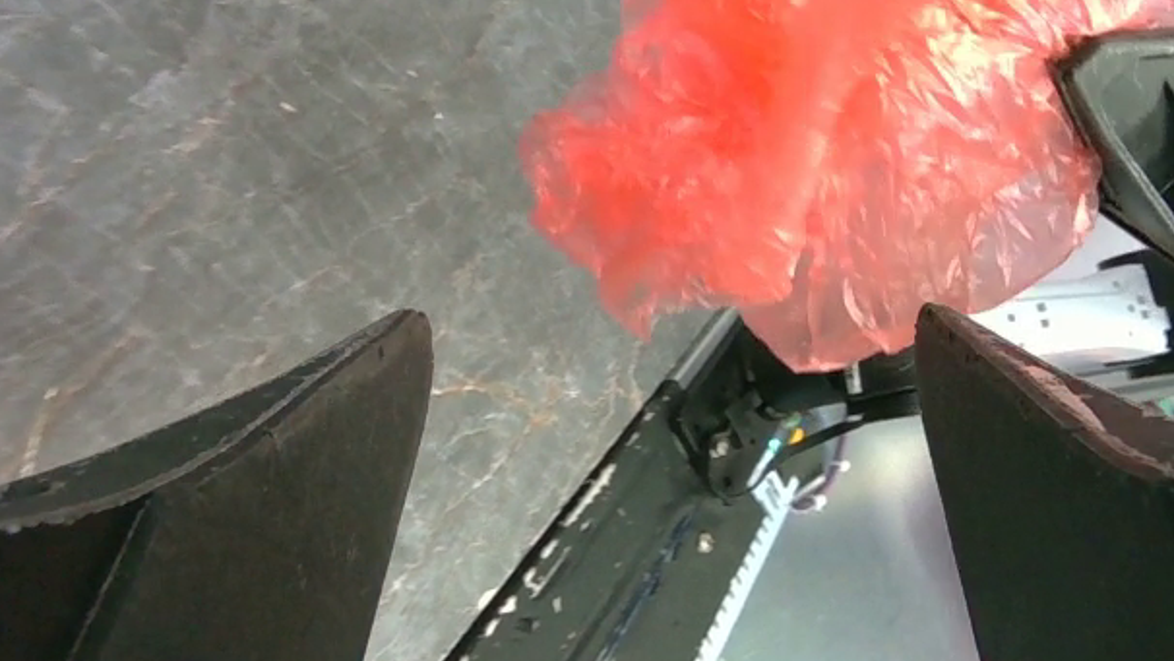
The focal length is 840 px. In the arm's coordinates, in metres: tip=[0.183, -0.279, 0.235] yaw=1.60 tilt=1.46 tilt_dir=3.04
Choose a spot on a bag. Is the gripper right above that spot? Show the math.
Bag: pixel (872, 47)
Spot straight below the gripper: (168, 501)
Gap right in the picture ≈ 0.029 m
Gap up in the picture ≈ 0.065 m
Picture right, in the arm's axes = (cos(yaw), sin(yaw)) = (cos(1.60), sin(1.60)) = (-0.029, 1.000)
Picture up, in the arm's axes = (-sin(yaw), cos(yaw)) = (-1.000, -0.029)
Move = gap right × picture right + gap up × picture up = 0.029 × (-0.029, 1.000) + 0.065 × (-1.000, -0.029) = (-0.066, 0.027) m
Target = tip + move = (0.183, -0.279) + (-0.066, 0.027) = (0.117, -0.252) m
Length of the move = √((-0.066)² + 0.027²) = 0.071 m
Lined up (within 0.02 m)? 0.071 ≥ 0.02, so no
